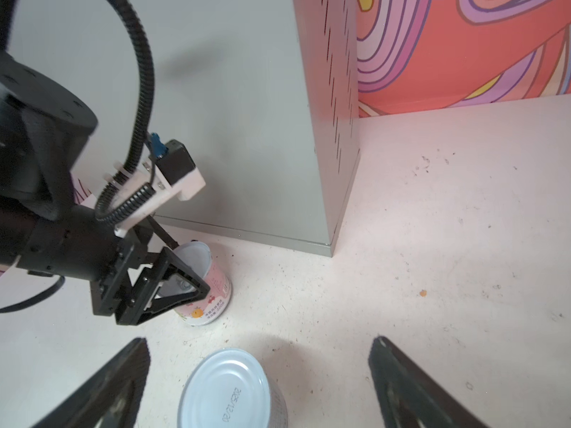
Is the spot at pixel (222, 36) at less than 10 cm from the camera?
No
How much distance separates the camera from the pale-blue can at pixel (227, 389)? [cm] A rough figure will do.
About 18 cm
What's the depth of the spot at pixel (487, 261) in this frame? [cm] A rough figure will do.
About 28 cm
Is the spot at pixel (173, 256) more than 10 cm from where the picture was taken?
Yes
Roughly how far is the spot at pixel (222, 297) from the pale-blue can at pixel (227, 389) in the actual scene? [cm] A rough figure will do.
About 11 cm
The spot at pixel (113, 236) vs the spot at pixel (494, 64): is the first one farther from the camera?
No
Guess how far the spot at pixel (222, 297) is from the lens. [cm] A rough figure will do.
About 29 cm
